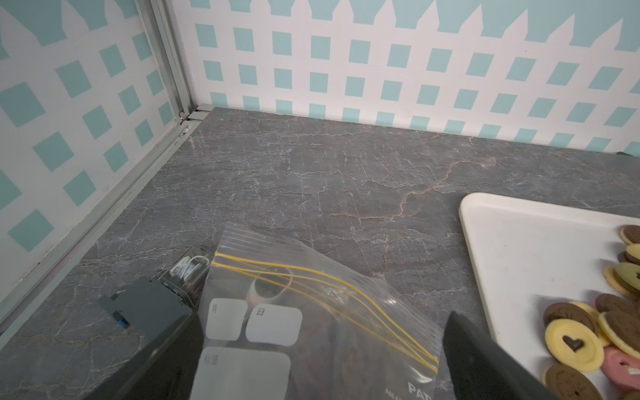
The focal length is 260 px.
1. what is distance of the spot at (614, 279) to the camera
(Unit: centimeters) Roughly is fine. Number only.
24
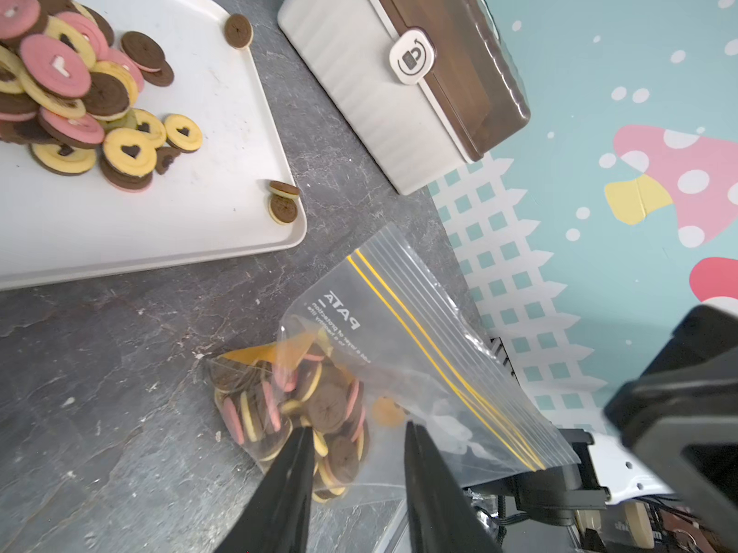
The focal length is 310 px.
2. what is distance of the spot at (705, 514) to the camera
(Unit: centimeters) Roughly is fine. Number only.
11
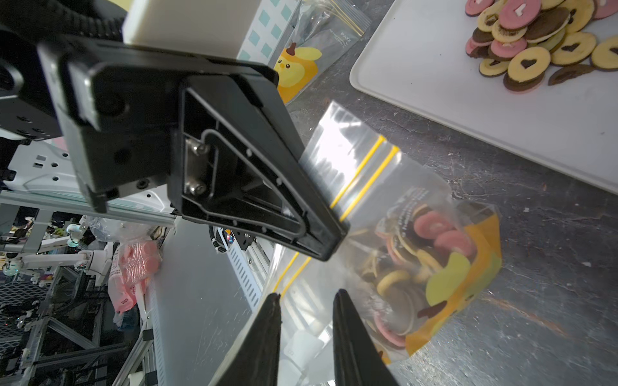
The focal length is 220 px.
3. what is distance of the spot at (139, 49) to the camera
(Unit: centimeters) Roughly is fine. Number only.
9
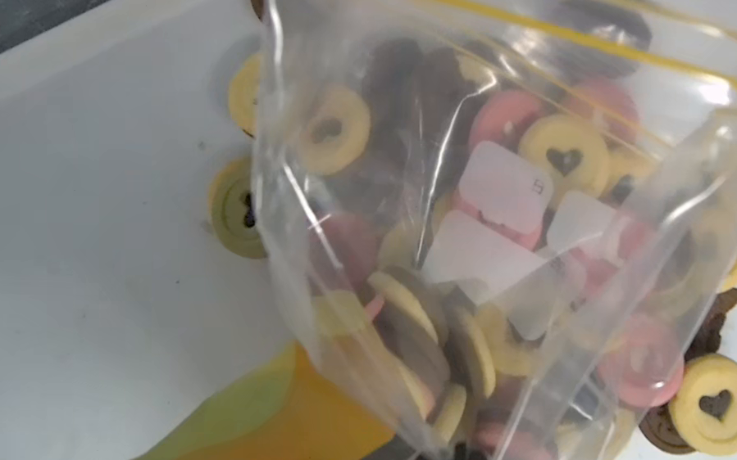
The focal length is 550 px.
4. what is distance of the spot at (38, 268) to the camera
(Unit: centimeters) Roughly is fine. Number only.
22
